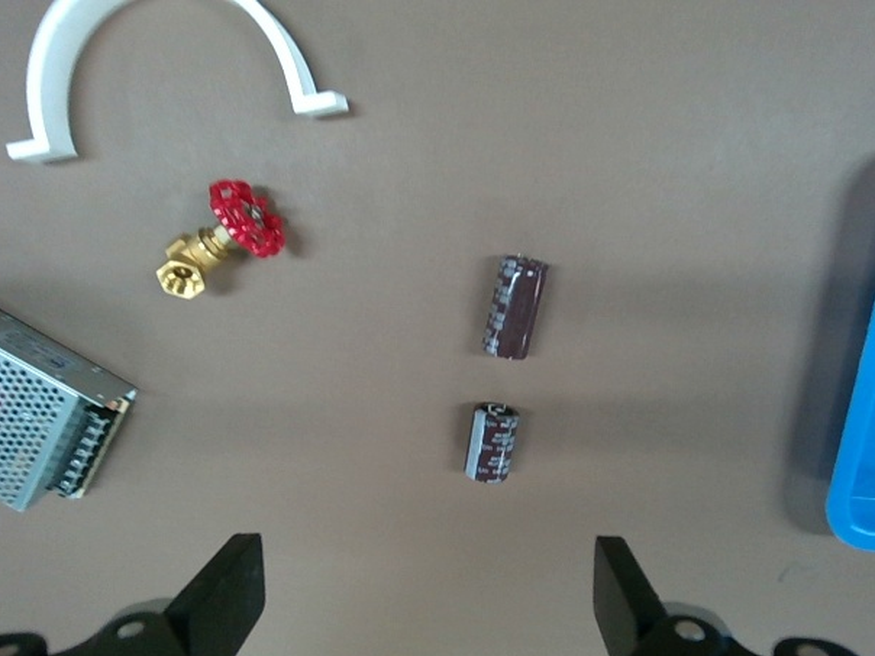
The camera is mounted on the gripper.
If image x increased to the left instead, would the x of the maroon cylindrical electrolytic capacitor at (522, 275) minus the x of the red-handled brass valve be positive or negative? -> negative
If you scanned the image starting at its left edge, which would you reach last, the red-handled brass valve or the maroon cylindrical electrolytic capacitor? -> the maroon cylindrical electrolytic capacitor
